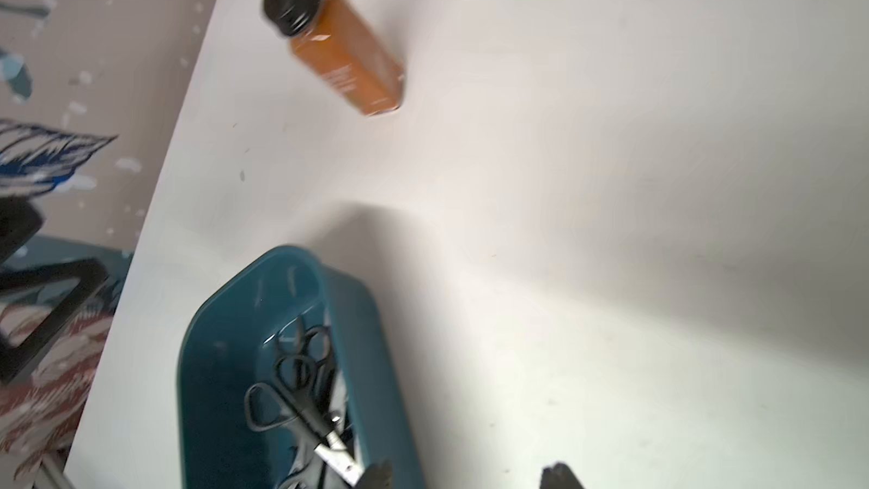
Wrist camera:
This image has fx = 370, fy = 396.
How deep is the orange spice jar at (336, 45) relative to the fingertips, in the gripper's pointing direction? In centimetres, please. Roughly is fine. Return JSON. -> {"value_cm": 23}
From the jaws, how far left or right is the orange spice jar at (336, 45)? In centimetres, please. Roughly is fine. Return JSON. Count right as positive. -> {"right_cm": -9}
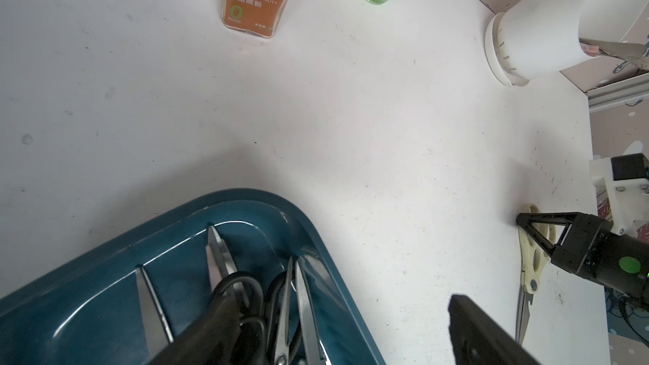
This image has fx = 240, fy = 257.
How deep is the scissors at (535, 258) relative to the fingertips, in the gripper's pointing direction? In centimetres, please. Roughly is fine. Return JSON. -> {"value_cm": 21}
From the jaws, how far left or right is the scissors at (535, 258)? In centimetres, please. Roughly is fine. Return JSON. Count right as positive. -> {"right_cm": 29}
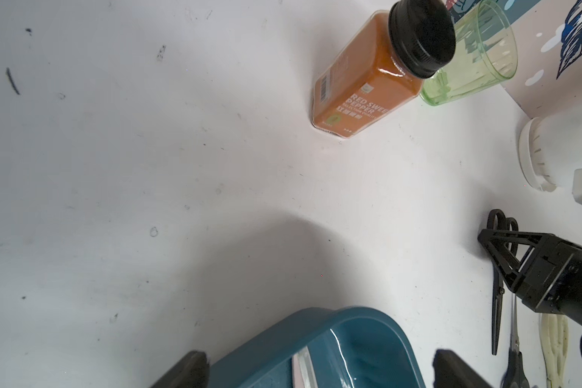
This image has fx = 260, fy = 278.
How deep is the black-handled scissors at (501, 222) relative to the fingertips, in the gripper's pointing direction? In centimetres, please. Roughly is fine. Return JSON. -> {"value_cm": 24}
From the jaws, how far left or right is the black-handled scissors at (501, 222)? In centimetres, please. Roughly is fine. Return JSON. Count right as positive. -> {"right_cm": 25}
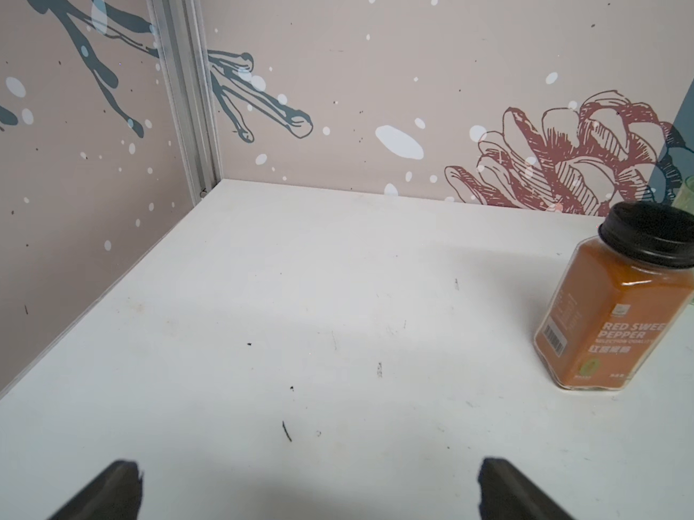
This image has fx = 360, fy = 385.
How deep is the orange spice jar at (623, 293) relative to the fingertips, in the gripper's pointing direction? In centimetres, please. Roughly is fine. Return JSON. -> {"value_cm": 10}
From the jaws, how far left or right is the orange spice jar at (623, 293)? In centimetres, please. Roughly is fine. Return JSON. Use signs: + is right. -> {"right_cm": 16}
